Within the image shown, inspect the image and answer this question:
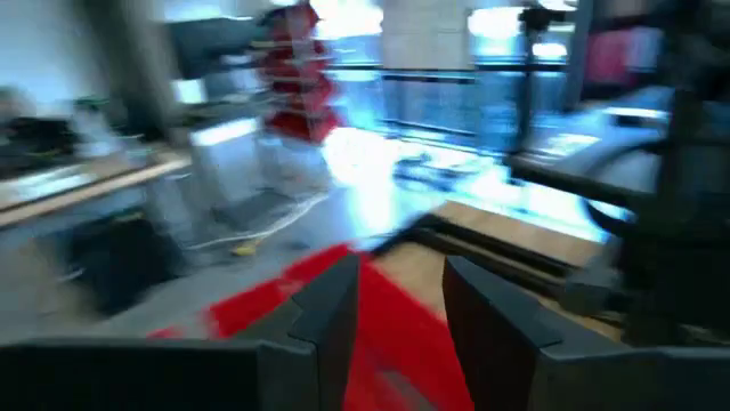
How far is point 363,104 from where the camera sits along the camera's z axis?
399.5cm

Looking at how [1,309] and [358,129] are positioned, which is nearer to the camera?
[1,309]

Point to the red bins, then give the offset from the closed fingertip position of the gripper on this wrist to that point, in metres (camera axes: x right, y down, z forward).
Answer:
(388, 331), offset (0.015, 0.137, 0.359)

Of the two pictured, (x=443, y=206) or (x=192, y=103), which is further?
(x=192, y=103)

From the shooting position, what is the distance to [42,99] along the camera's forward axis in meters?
2.64

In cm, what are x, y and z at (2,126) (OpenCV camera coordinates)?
(-241.0, -54.5, 241.2)

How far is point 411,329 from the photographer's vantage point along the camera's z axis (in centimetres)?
44.0

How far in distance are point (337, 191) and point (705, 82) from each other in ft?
11.35

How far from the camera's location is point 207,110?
8.608 ft

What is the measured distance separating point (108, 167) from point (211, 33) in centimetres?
111.1

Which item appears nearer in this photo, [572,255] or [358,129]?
[572,255]

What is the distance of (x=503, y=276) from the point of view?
589 mm

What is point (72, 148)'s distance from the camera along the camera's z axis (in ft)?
8.34

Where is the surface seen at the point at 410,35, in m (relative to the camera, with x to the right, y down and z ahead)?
(0.377, -1.567, 3.334)

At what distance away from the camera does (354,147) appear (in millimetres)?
4037

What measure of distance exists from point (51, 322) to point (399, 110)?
3.25 meters

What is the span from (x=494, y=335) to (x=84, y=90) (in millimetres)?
3616

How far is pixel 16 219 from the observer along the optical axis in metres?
1.91
